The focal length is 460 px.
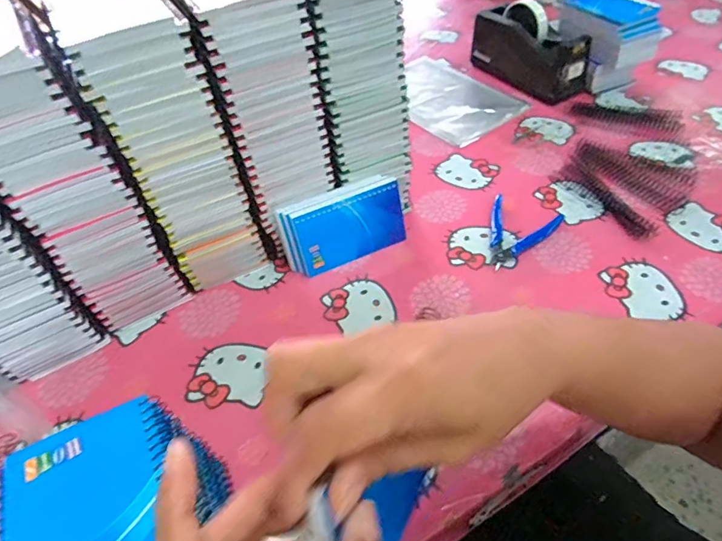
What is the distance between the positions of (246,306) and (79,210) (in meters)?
0.190

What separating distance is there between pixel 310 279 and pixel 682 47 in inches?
34.00

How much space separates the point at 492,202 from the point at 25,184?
1.646 feet

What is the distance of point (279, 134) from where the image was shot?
445 millimetres

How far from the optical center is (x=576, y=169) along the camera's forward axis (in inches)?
24.58

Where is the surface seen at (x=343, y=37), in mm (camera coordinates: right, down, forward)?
(-16, -217, 422)

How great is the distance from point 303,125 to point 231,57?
0.313ft

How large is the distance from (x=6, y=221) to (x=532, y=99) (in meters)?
0.733

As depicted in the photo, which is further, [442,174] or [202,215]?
[442,174]

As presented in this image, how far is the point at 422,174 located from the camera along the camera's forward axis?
650 millimetres

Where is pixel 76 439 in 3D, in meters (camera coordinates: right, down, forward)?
(-0.168, 0.100, 0.268)

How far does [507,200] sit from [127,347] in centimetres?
48.7

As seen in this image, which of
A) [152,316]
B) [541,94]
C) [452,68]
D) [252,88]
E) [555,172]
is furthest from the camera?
[452,68]

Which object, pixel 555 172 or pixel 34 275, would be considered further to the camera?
pixel 555 172

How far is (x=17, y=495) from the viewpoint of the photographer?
248 millimetres

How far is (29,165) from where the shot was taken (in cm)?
36.2

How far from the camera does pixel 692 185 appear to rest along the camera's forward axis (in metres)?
0.591

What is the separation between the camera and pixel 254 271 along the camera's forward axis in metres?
0.545

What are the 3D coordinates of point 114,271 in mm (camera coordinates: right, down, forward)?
(-250, 1, 460)

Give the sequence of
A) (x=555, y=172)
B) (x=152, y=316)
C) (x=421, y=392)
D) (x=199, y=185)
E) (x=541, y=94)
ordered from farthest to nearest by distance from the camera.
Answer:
1. (x=541, y=94)
2. (x=555, y=172)
3. (x=152, y=316)
4. (x=199, y=185)
5. (x=421, y=392)

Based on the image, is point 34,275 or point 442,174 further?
point 442,174

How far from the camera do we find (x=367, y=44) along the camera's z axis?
1.432ft

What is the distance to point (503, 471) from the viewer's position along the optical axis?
0.387 meters
